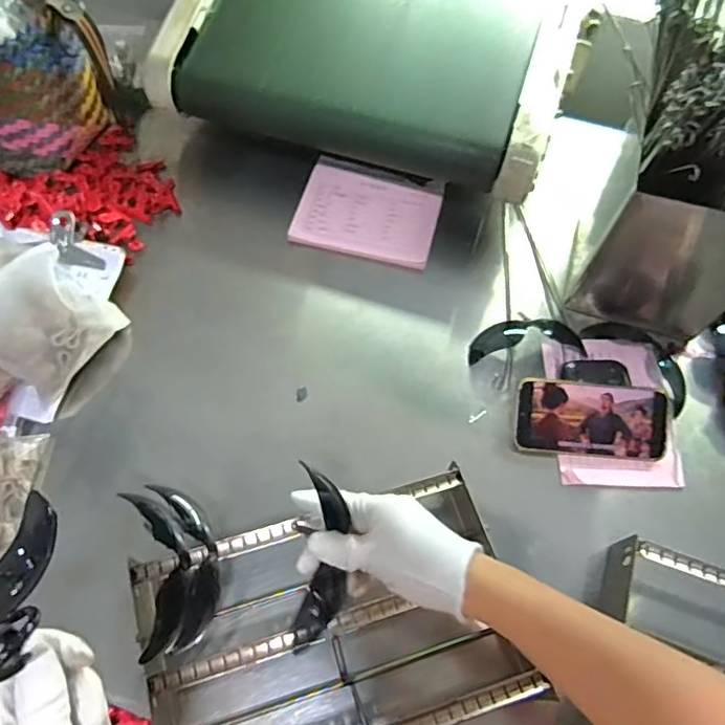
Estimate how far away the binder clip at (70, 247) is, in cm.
68.3
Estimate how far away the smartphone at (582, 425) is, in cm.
61.4
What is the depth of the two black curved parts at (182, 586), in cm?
49.4
